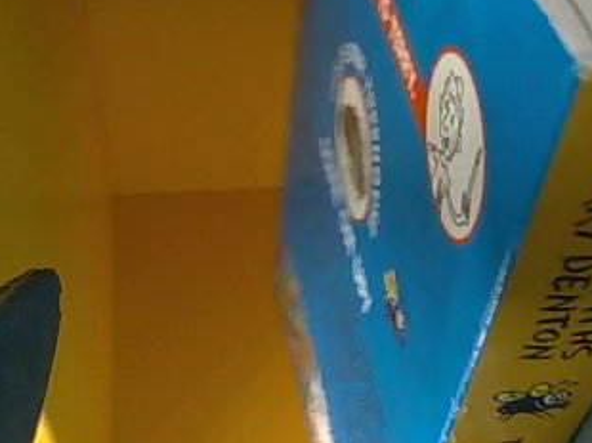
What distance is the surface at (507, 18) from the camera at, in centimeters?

Depth: 7.1cm.

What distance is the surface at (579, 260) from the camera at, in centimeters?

Depth: 7.8cm.

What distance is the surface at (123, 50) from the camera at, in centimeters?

Depth: 37.8cm.

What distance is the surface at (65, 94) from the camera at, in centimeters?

Depth: 26.9cm.

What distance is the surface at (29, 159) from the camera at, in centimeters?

Depth: 19.8cm.

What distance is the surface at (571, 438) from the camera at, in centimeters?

Depth: 11.0cm.

